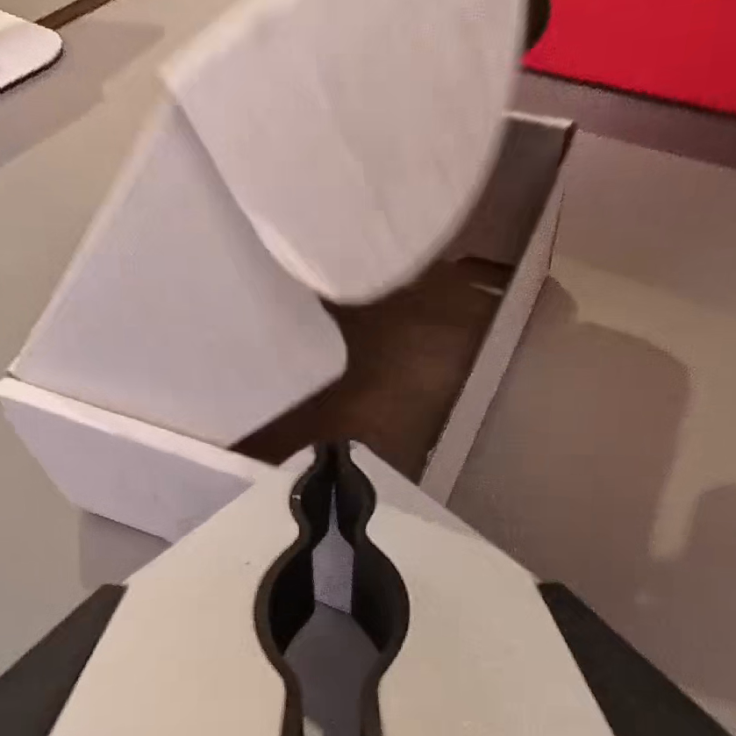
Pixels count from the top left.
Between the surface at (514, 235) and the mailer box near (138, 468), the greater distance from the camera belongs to the surface at (514, 235).
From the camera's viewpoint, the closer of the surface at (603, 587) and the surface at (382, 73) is the surface at (382, 73).
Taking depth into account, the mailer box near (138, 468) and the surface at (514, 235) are 0.146 m apart.
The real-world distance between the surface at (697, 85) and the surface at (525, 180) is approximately 0.146 m.
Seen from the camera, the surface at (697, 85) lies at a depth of 0.338 m.
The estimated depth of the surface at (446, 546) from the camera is 0.102 m.
